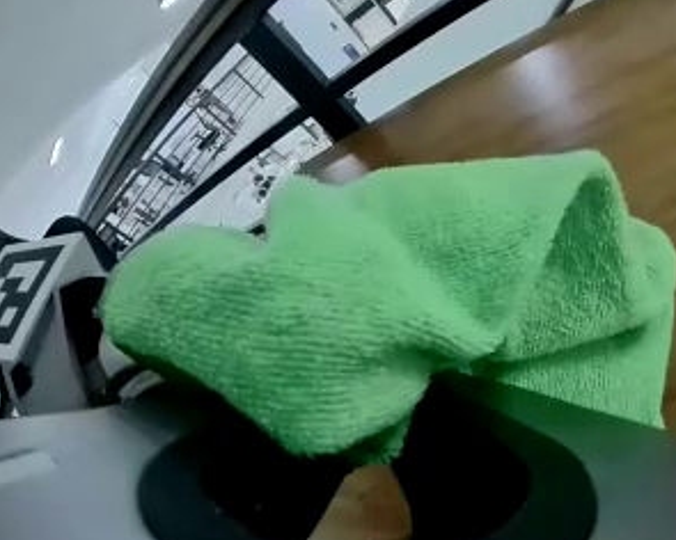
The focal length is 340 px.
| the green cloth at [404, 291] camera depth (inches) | 3.1 |
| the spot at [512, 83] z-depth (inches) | 10.7 |
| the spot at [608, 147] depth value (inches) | 6.8 |
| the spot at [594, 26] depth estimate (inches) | 8.6 |
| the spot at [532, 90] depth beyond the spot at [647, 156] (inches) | 3.8 |
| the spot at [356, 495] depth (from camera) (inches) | 7.5 |
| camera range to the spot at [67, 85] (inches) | 145.6 |
